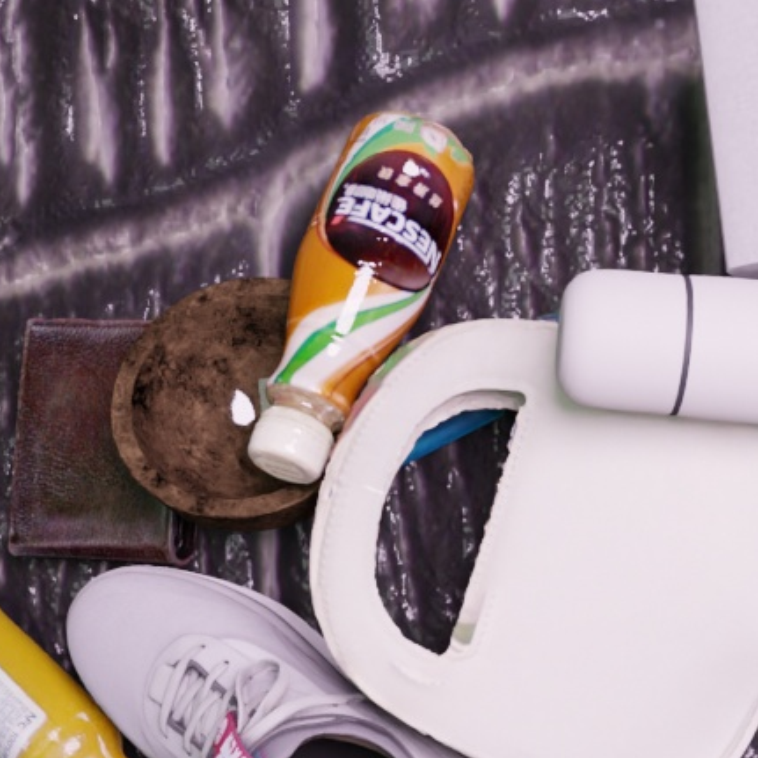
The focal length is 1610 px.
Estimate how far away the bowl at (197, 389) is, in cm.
73.8
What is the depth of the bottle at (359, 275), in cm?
69.1
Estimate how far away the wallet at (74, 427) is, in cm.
79.4
